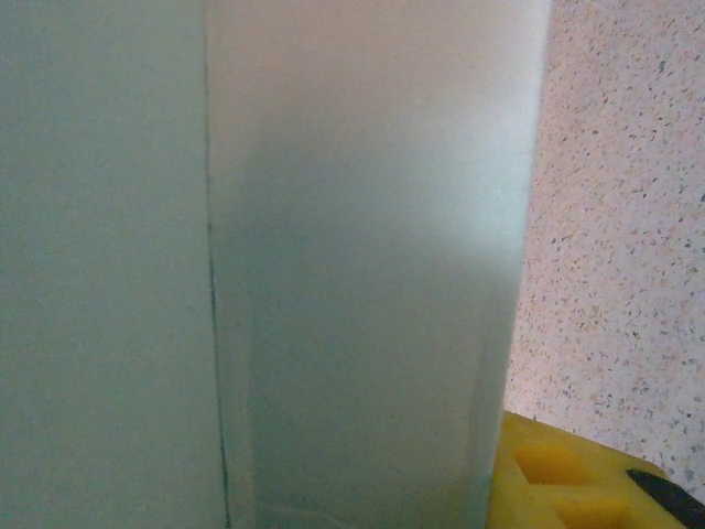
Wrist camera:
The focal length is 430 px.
Input: point <671, 94> further than 420 millimetres from cam
[a] Yes [b] No
Output: b
Input: Depth check: is point <390, 441> in front of point <551, 121> from the camera's point of view?
[a] Yes [b] No
Output: a
Input: If you measured from the camera, would point <596, 419> or point <281, 192> be closer?
[a] point <281, 192> [b] point <596, 419>
Output: a
Input: Depth of point <285, 225> from the viewer?
[a] 252 millimetres [b] 552 millimetres [c] 116 millimetres [d] 53 millimetres
Output: d
Input: Can you tell how far point <272, 252> is from the camera?
[a] 53 millimetres [b] 21 millimetres [c] 86 millimetres [d] 33 millimetres
Output: a
Input: How far do you reckon point <671, 94> is from point <596, 419>?
[a] 95 millimetres [b] 167 millimetres
Output: b
